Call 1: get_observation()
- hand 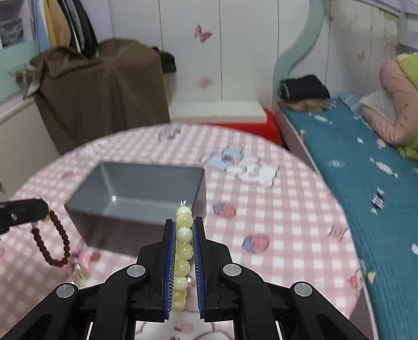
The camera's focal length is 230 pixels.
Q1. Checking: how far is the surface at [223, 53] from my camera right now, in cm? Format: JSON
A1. {"value_cm": 143.3}

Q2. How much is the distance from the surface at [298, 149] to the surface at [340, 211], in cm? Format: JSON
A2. {"value_cm": 90.5}

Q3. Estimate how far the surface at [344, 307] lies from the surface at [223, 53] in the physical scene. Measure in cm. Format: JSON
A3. {"value_cm": 157.7}

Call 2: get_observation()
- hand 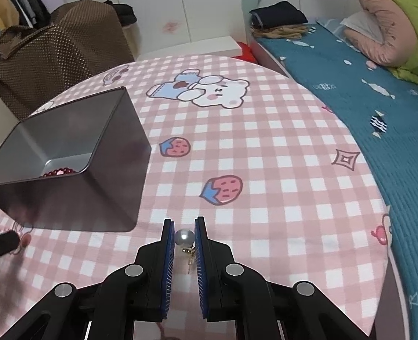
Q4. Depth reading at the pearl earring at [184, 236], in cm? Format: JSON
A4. {"value_cm": 12.2}

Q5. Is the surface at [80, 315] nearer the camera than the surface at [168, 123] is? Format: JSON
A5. {"value": true}

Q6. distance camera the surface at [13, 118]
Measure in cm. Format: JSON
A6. {"value_cm": 76.3}

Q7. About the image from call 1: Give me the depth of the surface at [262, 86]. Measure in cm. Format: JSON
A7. {"value_cm": 155.8}

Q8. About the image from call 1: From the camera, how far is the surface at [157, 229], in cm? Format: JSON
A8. {"value_cm": 20.7}

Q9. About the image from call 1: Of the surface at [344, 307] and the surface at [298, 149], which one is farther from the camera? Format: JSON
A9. {"value": "surface at [298, 149]"}

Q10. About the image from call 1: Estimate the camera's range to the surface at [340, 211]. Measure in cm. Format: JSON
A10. {"value_cm": 28.7}

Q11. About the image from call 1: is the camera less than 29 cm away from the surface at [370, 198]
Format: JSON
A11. {"value": false}

